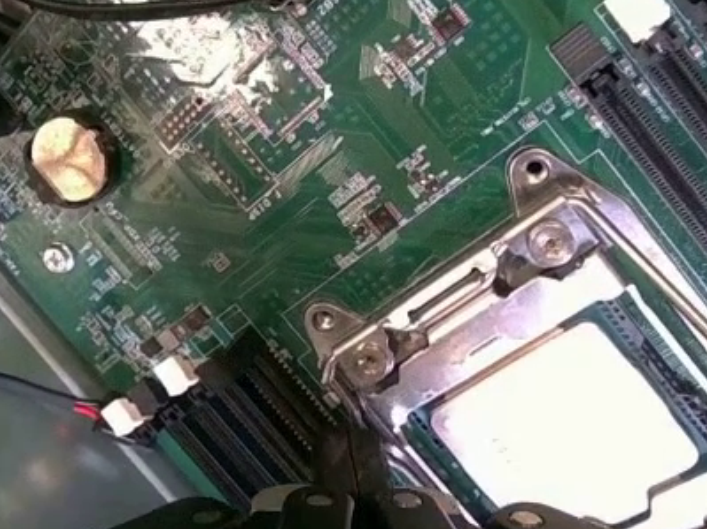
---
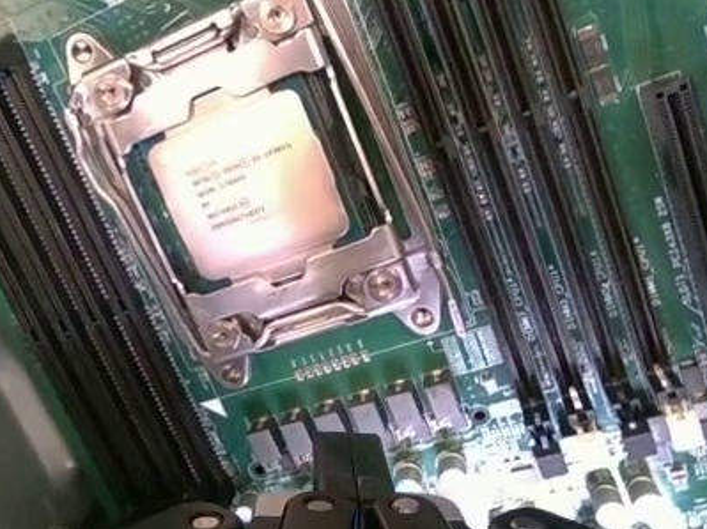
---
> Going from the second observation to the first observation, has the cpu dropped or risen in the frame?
dropped
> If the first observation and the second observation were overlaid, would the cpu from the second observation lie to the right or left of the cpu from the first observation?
left
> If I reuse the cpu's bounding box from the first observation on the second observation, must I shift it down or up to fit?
up
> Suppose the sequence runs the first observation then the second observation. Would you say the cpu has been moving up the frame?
yes
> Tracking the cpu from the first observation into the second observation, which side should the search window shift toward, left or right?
left
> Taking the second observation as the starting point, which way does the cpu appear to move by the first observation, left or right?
right
